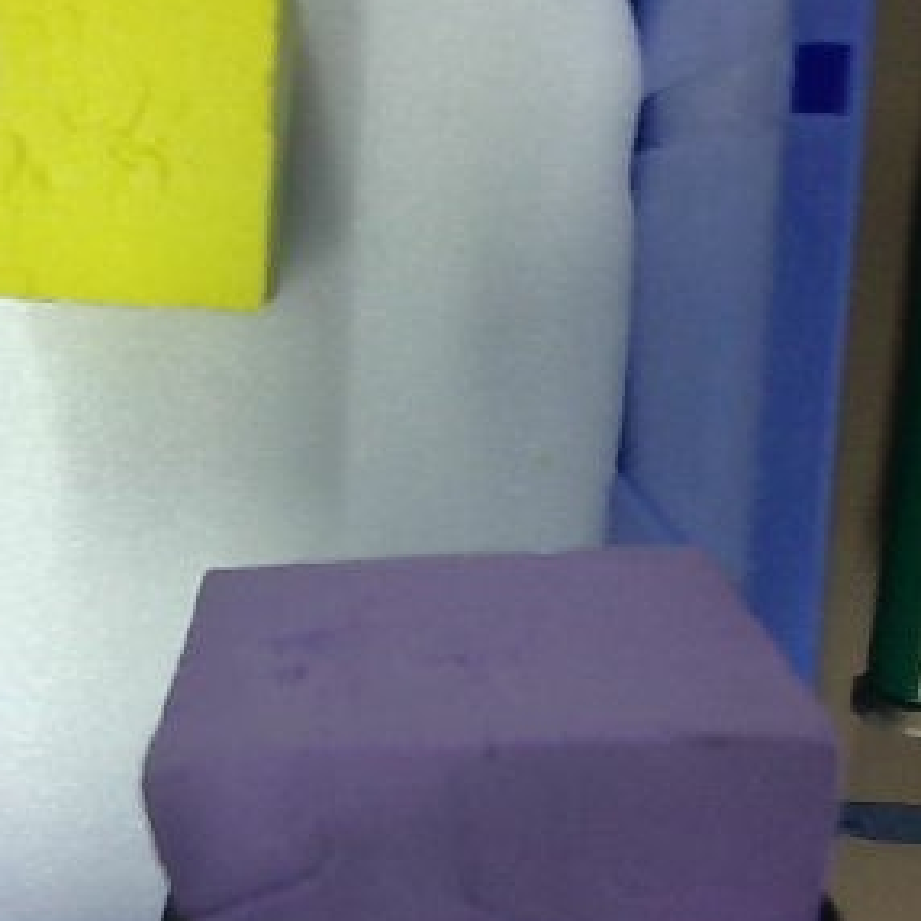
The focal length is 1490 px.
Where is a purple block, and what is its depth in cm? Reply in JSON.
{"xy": [494, 813], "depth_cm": 12.8}
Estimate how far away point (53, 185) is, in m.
0.280
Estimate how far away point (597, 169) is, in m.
0.321
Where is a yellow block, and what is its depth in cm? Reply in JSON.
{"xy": [120, 152], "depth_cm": 27.9}
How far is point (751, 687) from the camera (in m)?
0.134
